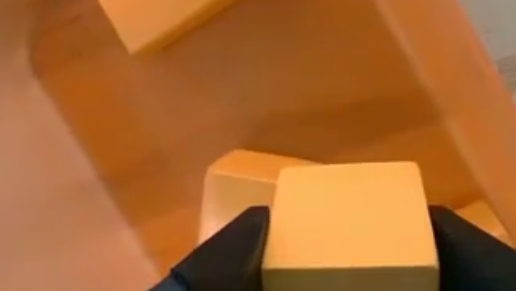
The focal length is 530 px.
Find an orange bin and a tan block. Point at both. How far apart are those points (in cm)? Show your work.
Orange bin: at (28, 140), depth ≈ 17.0 cm
Tan block: at (349, 265), depth ≈ 8.3 cm
Gap across the image ≈ 9.8 cm
Depth gap = 17.0 - 8.3 = 8.7 cm
Total distance = √(gap across the image² + depth gap²) = √(9.8² + 8.7²) = 13.1 cm
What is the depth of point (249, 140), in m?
0.167
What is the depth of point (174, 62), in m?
0.167
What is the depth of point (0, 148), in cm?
15.9
